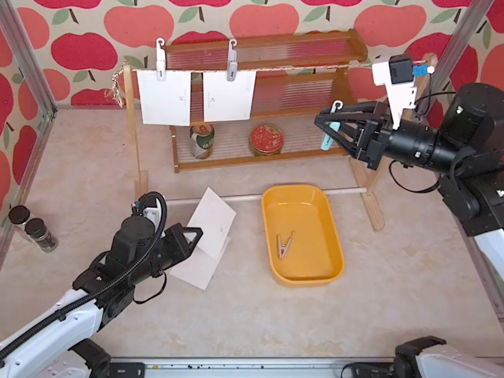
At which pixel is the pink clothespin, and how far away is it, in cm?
(281, 250), 91.5 cm
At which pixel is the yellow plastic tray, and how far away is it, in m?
(303, 242), 0.933 m
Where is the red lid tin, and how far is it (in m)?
(265, 139), 1.102 m
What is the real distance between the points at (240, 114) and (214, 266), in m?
0.367
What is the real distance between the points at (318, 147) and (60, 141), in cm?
76.3
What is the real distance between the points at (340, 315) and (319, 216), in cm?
23.8
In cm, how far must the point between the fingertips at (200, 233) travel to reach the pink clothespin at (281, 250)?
21.7
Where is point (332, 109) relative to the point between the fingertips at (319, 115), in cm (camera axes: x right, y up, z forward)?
1.6, 0.9, -0.9
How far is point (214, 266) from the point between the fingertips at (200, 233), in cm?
12.6
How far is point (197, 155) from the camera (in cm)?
107.6
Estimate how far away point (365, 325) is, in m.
0.824
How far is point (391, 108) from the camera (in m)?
0.508
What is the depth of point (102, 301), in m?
0.584
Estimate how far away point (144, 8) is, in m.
1.015
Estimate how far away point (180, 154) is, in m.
1.121
